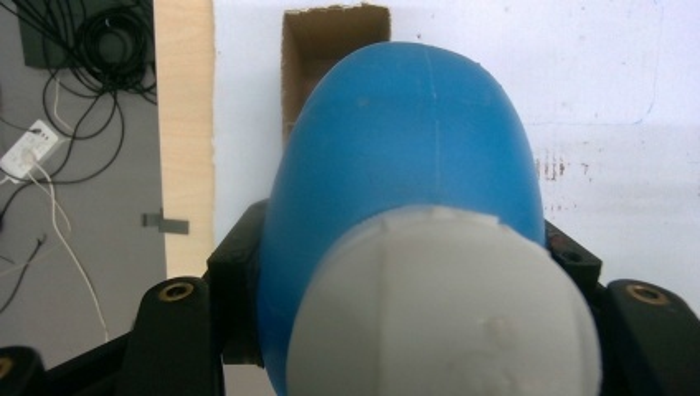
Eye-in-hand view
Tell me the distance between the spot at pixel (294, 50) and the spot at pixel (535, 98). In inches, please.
roughly 13.0 in
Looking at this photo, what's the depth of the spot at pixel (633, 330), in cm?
It's 6.8 cm away.
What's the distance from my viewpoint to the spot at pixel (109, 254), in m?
About 1.074 m.
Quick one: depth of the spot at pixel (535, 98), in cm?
Maybe 48.4 cm.
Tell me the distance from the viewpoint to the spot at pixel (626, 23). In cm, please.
47.4 cm or so.
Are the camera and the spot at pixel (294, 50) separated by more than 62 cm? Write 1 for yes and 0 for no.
0
